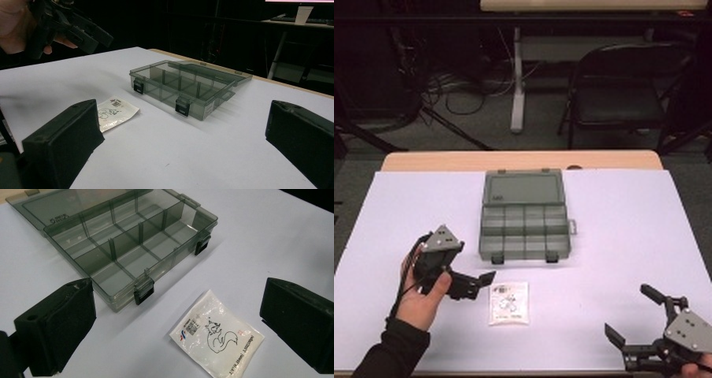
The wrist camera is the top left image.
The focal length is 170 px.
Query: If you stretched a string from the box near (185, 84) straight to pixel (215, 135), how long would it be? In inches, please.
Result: 5.5 in.
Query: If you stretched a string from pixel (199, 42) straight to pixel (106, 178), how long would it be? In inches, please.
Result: 73.2 in.
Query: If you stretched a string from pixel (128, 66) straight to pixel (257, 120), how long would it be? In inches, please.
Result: 15.5 in.
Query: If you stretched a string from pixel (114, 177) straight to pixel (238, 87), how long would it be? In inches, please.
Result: 13.8 in.
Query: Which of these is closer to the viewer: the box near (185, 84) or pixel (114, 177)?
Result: Pixel (114, 177).
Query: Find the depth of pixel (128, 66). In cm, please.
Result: 54.1 cm.
